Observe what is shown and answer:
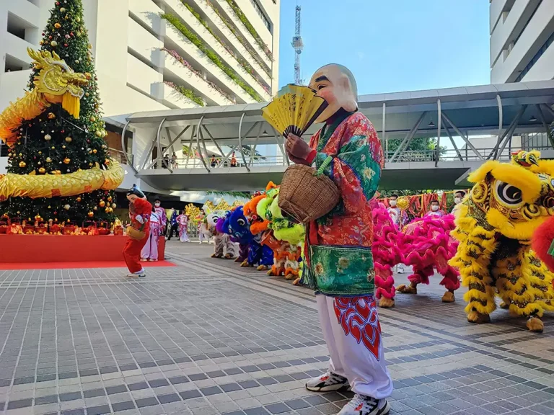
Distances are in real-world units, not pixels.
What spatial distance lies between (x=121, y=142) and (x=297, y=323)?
19359mm

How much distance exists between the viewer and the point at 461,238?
4.77 metres

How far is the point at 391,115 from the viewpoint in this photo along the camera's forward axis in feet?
66.0

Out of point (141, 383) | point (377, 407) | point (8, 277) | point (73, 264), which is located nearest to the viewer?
point (377, 407)

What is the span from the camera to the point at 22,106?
376 inches

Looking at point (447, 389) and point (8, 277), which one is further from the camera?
point (8, 277)

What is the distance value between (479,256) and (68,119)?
31.3ft

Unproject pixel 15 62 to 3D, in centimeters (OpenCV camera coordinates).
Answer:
(-1171, -651, 1827)

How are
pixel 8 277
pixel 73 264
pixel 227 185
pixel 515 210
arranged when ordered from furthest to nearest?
pixel 227 185 > pixel 73 264 > pixel 8 277 > pixel 515 210

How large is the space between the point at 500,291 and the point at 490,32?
33.6 m

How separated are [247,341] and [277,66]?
51.0m

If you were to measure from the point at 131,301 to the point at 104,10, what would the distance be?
20531 millimetres

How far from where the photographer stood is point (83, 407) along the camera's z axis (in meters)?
2.31

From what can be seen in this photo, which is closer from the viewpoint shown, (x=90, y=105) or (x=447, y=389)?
(x=447, y=389)

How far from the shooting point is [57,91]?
9375 mm

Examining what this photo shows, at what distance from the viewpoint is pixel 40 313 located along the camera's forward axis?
177 inches

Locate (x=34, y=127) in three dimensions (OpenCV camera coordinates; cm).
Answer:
(-592, -194, 995)

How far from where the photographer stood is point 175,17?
93.4ft

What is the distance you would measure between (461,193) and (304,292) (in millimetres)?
4433

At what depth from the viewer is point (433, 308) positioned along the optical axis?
5.51m

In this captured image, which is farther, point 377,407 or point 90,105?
point 90,105

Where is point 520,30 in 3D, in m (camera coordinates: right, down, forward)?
(14.98, -10.90, 25.09)

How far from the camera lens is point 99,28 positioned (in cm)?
2061
